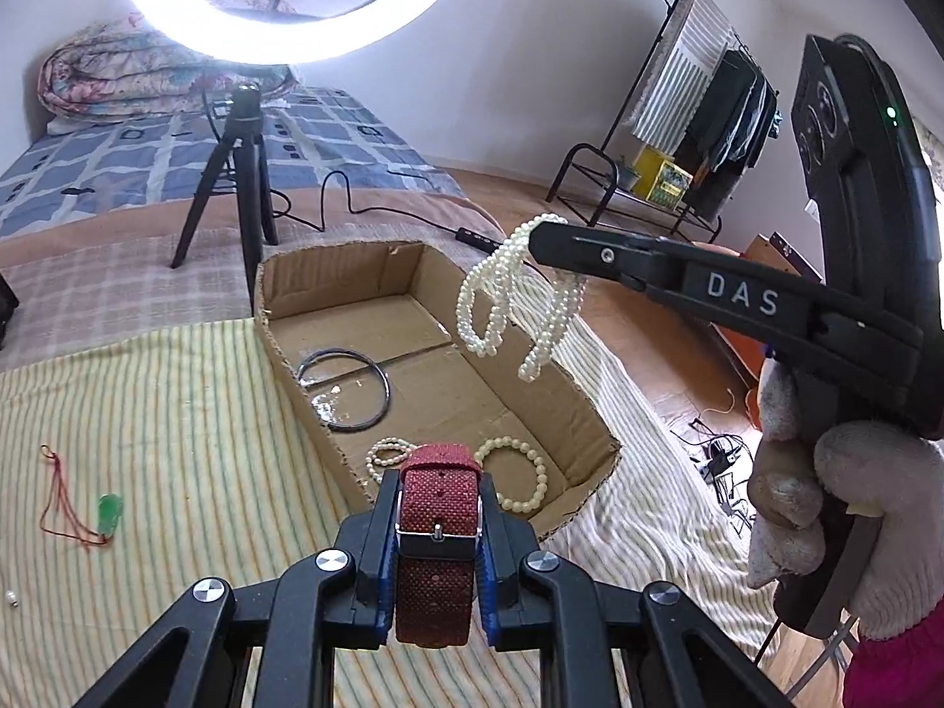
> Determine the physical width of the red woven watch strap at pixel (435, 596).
1.8 cm.
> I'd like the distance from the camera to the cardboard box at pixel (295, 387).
22.3 cm.
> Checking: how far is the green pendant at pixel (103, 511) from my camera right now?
17.7 cm.
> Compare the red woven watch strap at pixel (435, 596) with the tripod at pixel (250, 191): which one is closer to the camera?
The red woven watch strap.
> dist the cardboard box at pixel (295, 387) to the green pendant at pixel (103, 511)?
15.3 cm.
